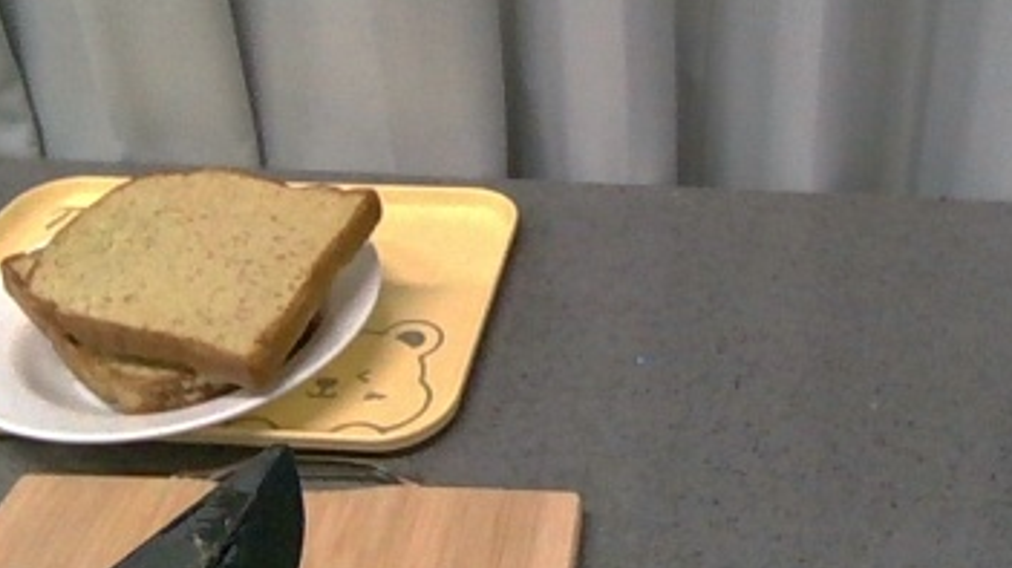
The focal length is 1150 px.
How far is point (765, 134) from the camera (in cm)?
72.1
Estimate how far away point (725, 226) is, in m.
0.699
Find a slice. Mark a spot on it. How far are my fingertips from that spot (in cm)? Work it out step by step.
Where the fingertips would meet: at (746, 476), depth: about 10.0 cm
Slice: at (188, 269), depth: about 51.6 cm
Forward = object depth - fingertip depth = 51.6 - 10.0 = 41.6 cm
Right of the fingertips: about -21.8 cm
Down from the fingertips: about 0.0 cm
Total distance = sqrt(forward^2 + right^2 + down^2) = sqrt(41.6^2 + (-21.8)^2 + 0.0^2) = 47.0 cm
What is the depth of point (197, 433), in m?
0.520
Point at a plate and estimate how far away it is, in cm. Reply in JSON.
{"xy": [4, 370], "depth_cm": 52.0}
